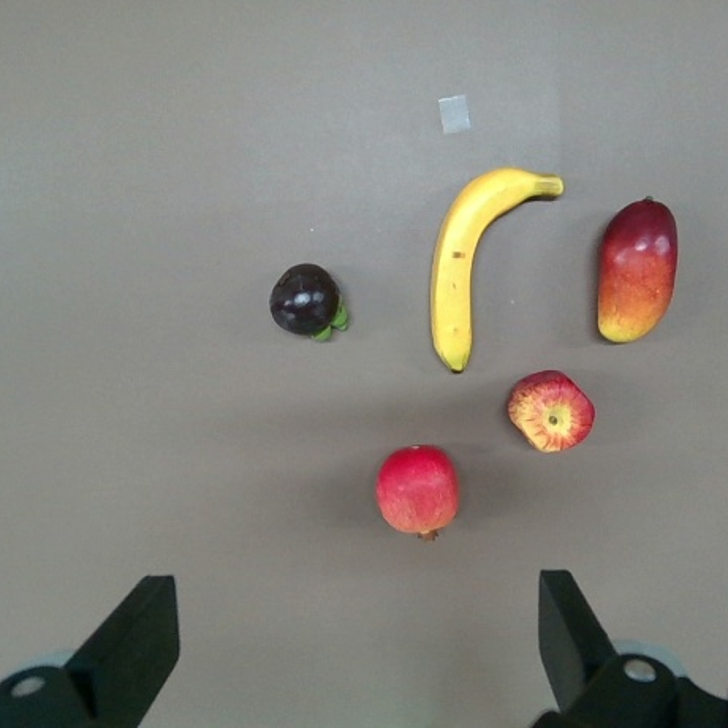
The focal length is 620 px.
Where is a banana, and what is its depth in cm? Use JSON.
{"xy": [502, 189], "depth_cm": 51.8}
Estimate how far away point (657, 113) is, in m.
0.533
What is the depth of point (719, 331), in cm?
56.0
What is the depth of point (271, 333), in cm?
57.7
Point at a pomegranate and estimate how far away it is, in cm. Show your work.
Location: (418, 483)
Endpoints: (417, 445), (417, 534)
Apparent span = 534 − 445 = 89 px
True span ≈ 7.7 cm
Depth = focal length × true span / apparent span = 620 × 7.7 / 89 = 53.6 cm
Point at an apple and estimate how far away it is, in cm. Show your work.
Location: (551, 410)
Endpoints: (522, 378), (578, 442)
Apparent span = √((578 − 522)² + (442 − 378)²) = 85 px
True span ≈ 7.2 cm
Depth = focal length × true span / apparent span = 620 × 7.2 / 85 = 52.5 cm
